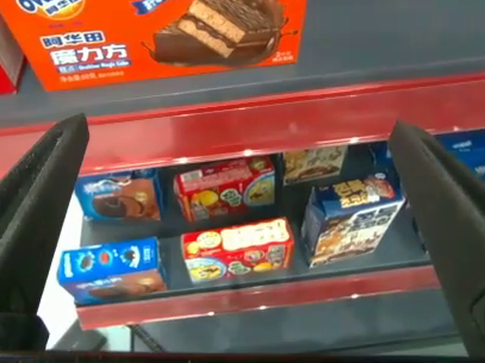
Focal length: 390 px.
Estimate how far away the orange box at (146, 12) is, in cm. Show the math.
True size ≈ 17.2 cm
Endpoints: (1, 12), (304, 12)
Apparent size = 304 - 1 = 303 px
Distance from the camera = focal length · true size / apparent size = 390 · 17.2 / 303 = 22.1 cm
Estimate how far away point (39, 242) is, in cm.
9.2
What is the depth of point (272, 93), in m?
0.258
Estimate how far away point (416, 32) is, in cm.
28.0
